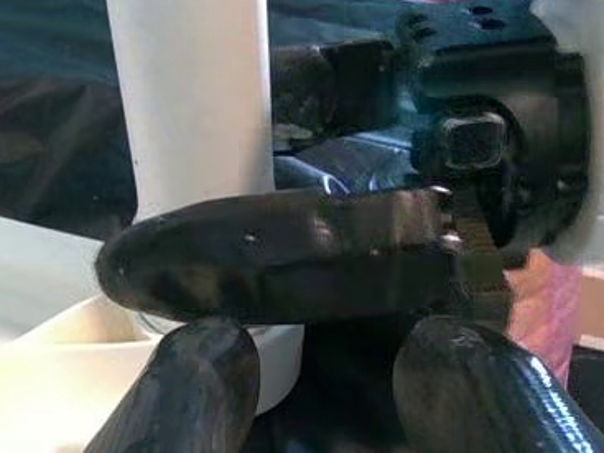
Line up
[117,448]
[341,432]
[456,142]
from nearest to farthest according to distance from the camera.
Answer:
[117,448] → [456,142] → [341,432]

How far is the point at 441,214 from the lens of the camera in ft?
0.407

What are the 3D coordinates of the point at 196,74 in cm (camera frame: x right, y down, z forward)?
(-2.0, -2.8, 12.8)

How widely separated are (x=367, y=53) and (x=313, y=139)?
0.086 feet

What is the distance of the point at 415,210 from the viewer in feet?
0.395

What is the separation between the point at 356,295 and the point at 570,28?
66 millimetres

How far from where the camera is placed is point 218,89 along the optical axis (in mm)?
130

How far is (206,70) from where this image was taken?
12.8 centimetres

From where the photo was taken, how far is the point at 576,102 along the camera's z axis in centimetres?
13.2

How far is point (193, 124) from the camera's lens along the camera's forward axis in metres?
0.132

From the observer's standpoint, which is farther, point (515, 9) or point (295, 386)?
point (295, 386)

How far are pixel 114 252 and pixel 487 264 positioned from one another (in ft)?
0.229

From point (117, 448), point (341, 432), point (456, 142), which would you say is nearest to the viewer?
point (117, 448)

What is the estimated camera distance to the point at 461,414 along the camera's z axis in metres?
0.076

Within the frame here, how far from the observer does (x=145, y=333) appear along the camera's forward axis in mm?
163

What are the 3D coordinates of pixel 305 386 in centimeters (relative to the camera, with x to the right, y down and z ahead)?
(0.1, 4.5, 18.4)

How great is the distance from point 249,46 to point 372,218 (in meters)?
0.042

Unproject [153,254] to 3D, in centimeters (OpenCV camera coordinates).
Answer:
(-2.7, 0.5, 12.0)

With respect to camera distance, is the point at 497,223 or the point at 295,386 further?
the point at 295,386

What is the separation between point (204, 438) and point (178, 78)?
81 mm

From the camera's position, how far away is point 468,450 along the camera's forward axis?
0.073m

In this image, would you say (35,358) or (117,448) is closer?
(117,448)

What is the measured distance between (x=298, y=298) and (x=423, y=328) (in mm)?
31
